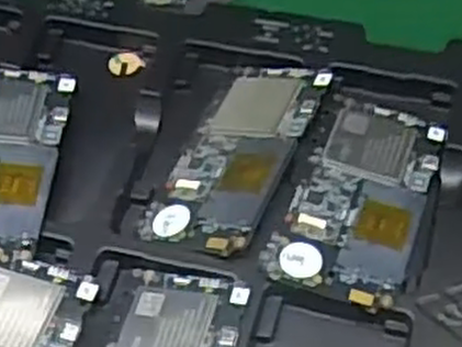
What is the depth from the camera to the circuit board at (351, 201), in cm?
42.1
